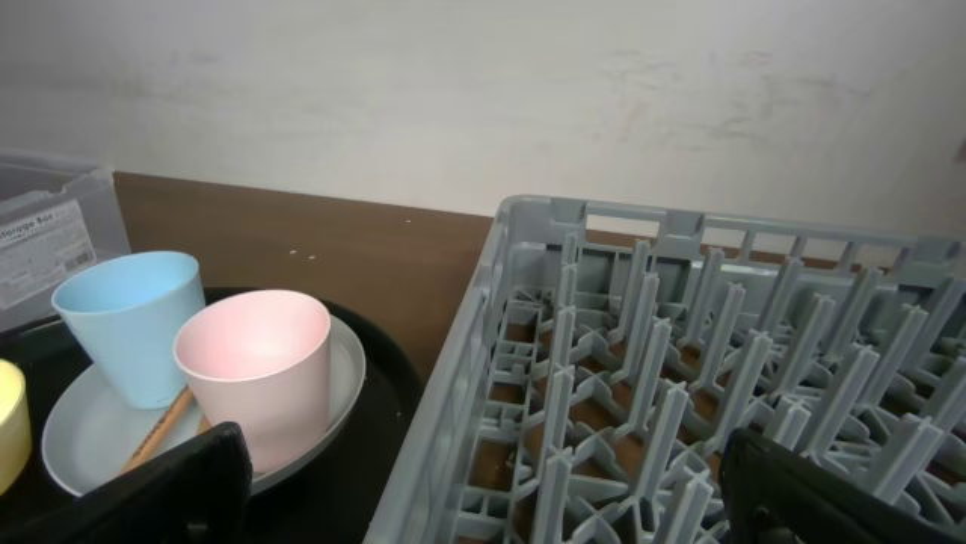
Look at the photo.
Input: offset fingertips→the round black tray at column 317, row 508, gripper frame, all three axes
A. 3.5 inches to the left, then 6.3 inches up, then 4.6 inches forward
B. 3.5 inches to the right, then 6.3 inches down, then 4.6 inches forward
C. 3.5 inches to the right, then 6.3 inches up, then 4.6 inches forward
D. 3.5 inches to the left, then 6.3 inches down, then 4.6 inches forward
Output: D.
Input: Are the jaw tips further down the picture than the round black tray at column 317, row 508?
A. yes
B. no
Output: B.
